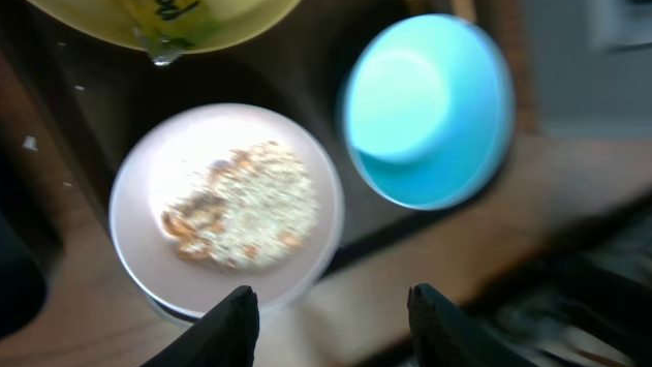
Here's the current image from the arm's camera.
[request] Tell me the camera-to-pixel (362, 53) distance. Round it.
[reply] About 23 centimeters.
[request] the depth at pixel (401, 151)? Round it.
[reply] I'd say 26 centimeters.
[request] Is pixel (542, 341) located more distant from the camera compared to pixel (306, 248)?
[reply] Yes.
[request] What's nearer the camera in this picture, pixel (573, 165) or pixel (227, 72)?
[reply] Pixel (227, 72), it seems.
